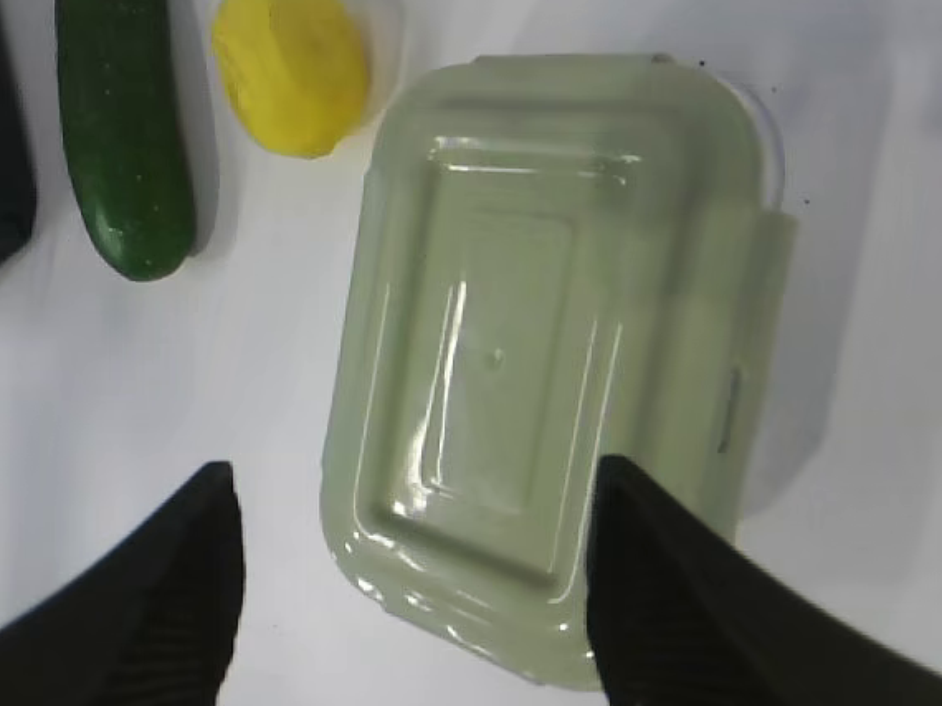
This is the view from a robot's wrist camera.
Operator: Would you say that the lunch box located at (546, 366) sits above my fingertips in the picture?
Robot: Yep.
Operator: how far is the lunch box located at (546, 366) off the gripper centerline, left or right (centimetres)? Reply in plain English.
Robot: Roughly 3.4 cm right for the lunch box.
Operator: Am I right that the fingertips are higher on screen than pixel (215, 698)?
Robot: Yep.
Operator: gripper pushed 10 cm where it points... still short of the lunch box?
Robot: nope
